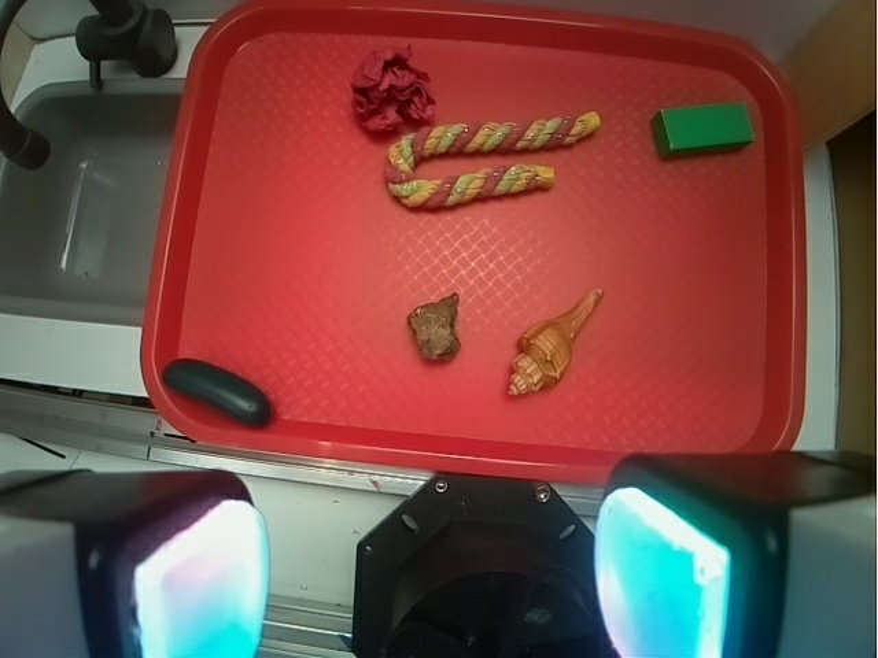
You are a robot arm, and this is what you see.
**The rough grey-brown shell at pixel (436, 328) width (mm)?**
28 millimetres or so.

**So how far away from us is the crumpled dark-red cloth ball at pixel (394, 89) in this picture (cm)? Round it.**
It's roughly 28 centimetres from the lens.

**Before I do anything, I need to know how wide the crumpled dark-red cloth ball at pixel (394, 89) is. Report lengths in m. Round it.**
About 0.05 metres, judging by the image.

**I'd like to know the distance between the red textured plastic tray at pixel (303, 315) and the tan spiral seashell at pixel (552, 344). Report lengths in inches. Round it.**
~6 inches

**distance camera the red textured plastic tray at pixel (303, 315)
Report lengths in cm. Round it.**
That's 28 centimetres.

